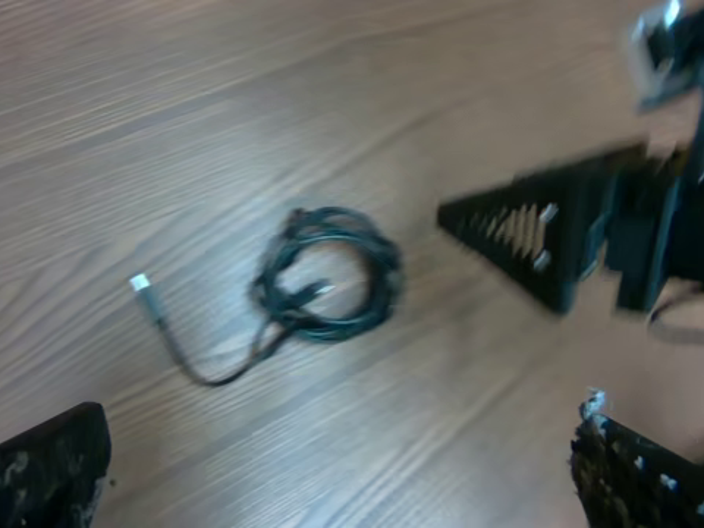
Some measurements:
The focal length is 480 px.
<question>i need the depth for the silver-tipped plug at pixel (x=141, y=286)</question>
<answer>The depth is 40.5cm.</answer>
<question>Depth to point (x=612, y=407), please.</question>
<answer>It's roughly 52.2cm from the lens.</answer>
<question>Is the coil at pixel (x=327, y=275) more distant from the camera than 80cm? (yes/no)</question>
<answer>no</answer>
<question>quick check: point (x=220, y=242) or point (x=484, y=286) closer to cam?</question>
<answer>The nearer one is point (x=220, y=242).</answer>
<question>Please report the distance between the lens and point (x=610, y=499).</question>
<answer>I'd estimate 8.4cm.</answer>
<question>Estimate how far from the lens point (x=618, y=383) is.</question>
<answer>Roughly 52.8cm from the viewpoint.</answer>
